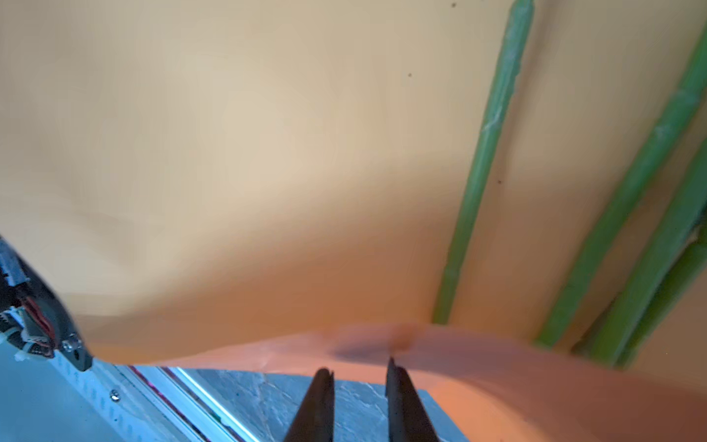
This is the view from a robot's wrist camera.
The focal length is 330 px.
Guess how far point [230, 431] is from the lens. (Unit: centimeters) Its depth is about 22.8 cm.
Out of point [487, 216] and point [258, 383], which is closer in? Point [487, 216] is closer.
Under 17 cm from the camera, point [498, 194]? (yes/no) yes
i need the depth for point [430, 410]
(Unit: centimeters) It's about 14.6 cm away.
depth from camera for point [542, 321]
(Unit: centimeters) Around 11.0 cm.
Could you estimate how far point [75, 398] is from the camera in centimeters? The camera is 31.2 cm from point [75, 398].
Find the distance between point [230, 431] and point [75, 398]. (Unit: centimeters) My estimate is 19.1 cm.
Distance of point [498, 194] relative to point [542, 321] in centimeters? Roughly 4.3 cm in a straight line.
